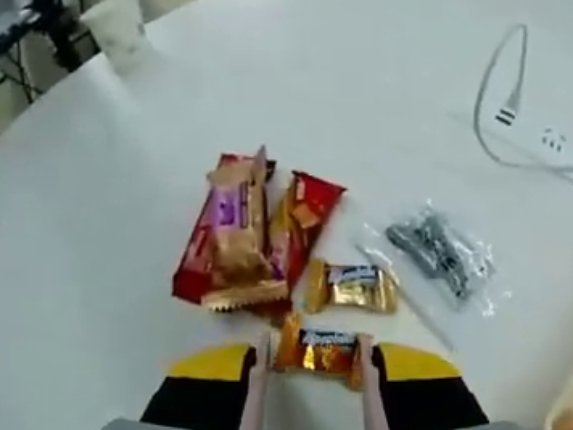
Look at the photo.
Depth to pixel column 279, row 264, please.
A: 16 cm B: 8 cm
A
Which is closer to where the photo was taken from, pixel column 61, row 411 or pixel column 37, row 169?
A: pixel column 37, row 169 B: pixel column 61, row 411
B
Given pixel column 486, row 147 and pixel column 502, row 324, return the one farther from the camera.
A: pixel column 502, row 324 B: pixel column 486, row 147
B
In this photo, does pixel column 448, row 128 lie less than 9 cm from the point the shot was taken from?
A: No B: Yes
A
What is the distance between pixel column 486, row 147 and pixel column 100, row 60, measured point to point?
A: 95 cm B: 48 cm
B
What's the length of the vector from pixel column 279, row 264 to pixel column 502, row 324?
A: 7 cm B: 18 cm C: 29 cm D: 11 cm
D
